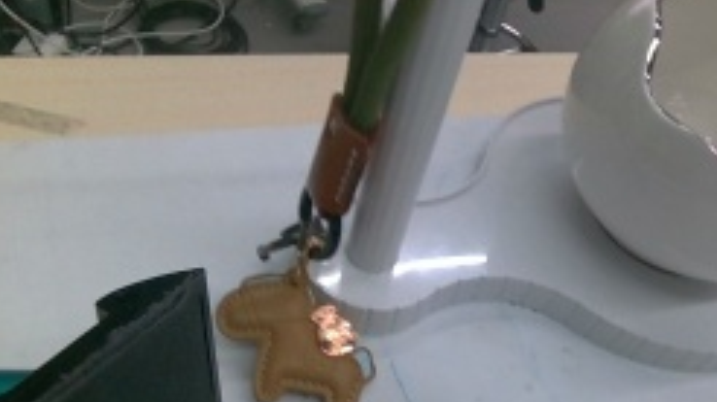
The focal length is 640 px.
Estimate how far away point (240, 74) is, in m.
0.349
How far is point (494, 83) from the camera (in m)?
0.406
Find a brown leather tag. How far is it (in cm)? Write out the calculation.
Location: (345, 147)
Edge pixels: (319, 150), (366, 164)
Size in pixels = √((366 - 319)² + (164 - 150)²) = 49 px
Real size ≈ 1.5 cm
Distance from the camera = focal length · real size / size in pixels = 640 · 1.5 / 49 = 19.6 cm
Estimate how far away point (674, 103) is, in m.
0.303
